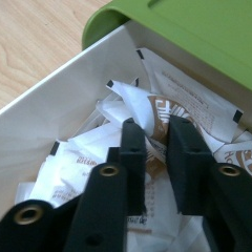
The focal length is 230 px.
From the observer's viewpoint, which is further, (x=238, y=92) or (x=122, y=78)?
(x=122, y=78)

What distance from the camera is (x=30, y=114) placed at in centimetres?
10.4

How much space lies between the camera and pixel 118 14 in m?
0.105

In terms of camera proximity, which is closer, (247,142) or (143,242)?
(143,242)

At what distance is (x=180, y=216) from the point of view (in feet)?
0.262

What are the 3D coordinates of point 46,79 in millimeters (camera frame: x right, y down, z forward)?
(-34, -20, 99)

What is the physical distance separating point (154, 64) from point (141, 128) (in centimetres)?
5.6

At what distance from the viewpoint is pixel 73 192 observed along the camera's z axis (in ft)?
0.295

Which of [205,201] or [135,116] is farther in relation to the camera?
[135,116]

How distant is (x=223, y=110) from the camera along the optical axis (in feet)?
0.358

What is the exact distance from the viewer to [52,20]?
289 millimetres

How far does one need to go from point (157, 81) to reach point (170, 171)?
2.87 inches

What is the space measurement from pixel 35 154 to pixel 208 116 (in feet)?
0.311

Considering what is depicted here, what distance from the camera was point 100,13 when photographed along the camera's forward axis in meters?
0.100

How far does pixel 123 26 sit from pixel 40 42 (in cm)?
19.4

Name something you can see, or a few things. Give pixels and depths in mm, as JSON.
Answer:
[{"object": "lid", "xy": [251, 52], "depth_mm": 93}, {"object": "box wall", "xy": [16, 137], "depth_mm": 107}]

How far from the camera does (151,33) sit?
0.116 metres

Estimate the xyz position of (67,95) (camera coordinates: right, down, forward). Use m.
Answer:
(-0.029, -0.015, 0.114)
